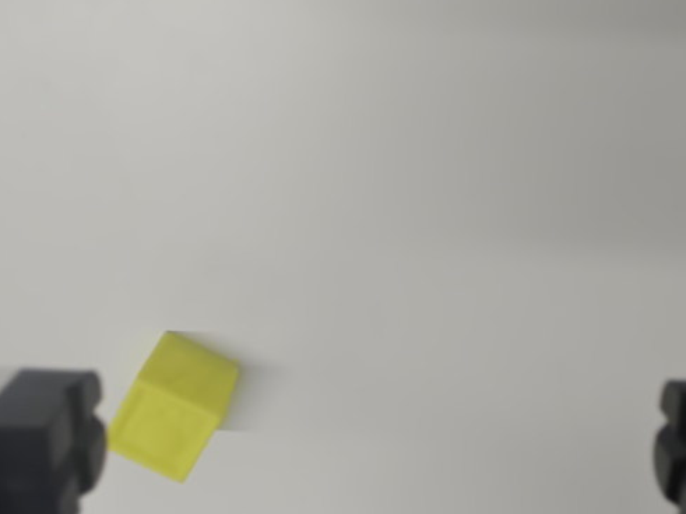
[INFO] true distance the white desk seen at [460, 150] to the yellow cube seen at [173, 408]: 9 inches.
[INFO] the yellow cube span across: 2 inches.
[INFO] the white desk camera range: 16 inches.
